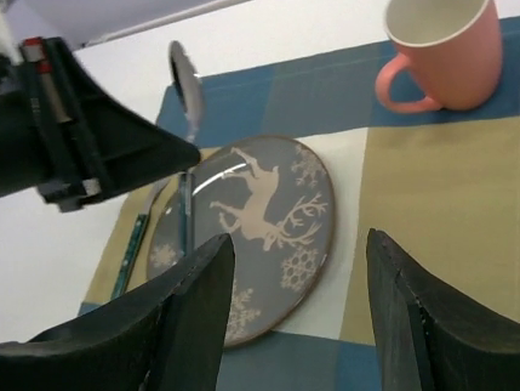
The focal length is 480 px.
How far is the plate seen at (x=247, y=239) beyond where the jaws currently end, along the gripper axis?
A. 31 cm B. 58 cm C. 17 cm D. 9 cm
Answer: C
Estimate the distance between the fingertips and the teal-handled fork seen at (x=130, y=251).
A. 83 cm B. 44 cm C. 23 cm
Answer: B
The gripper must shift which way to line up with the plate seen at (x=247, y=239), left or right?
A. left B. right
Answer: A
